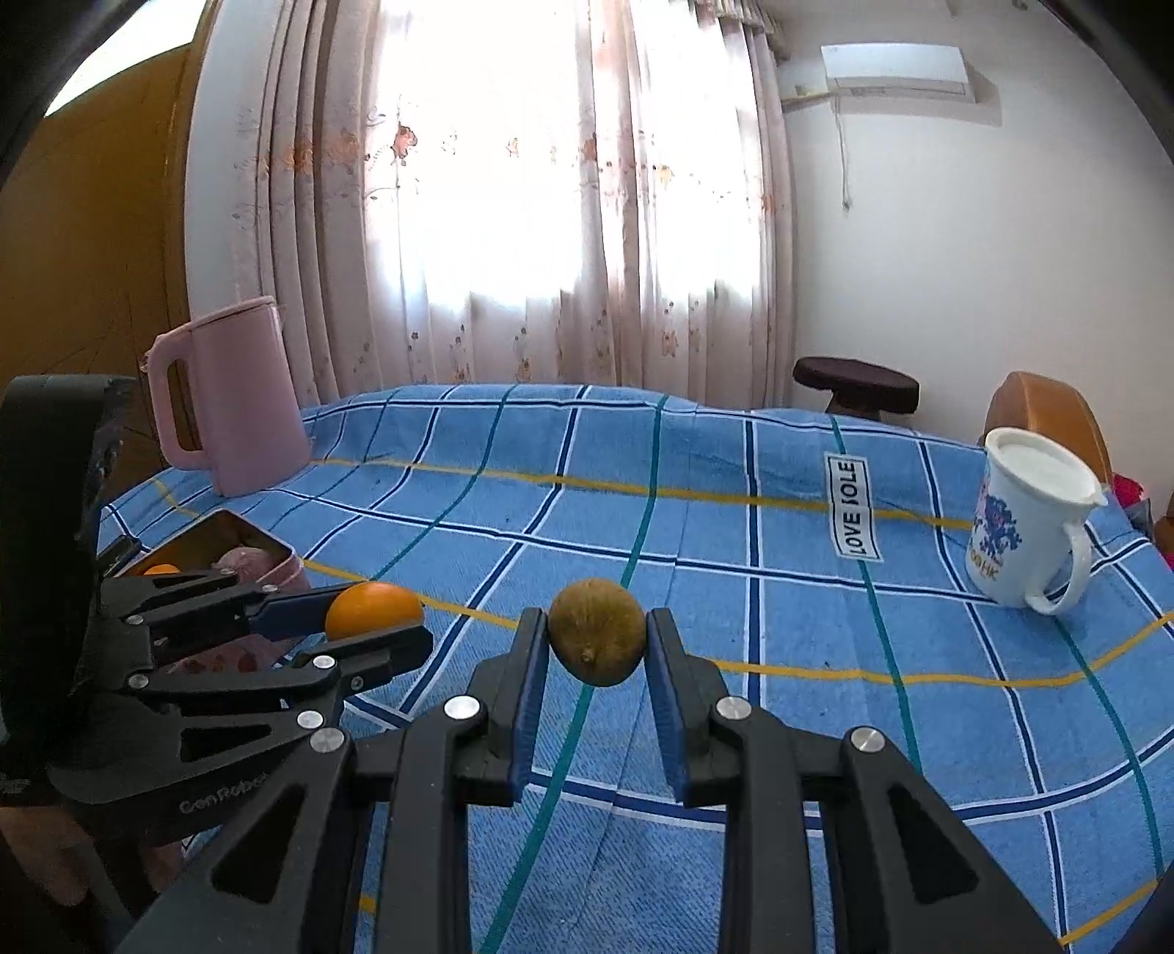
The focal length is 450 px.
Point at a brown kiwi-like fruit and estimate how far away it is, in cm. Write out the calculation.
Location: (596, 630)
Edges: (560, 592), (635, 668)
Apparent span = √((635 − 560)² + (668 − 592)²) = 107 px
True span ≈ 2.8 cm
Depth = focal length × true span / apparent span = 450 × 2.8 / 107 = 11.8 cm
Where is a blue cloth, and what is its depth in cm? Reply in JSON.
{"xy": [483, 498], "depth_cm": 35.7}
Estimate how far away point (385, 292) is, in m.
0.948
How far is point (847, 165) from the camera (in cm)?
153.9
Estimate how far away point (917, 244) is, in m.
1.480
